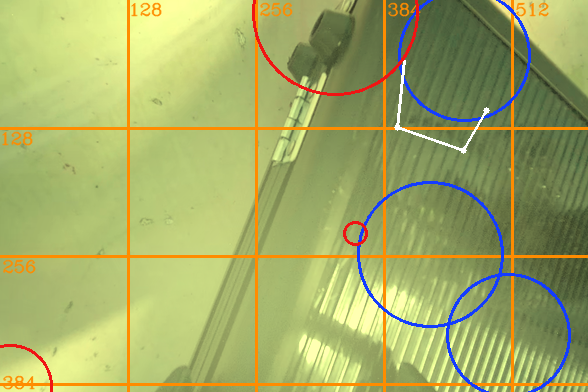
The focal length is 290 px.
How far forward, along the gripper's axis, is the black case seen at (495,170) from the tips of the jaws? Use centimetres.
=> 3.7 cm
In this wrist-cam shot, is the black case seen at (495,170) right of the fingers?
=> Yes
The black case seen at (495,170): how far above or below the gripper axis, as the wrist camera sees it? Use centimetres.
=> 4.6 cm up
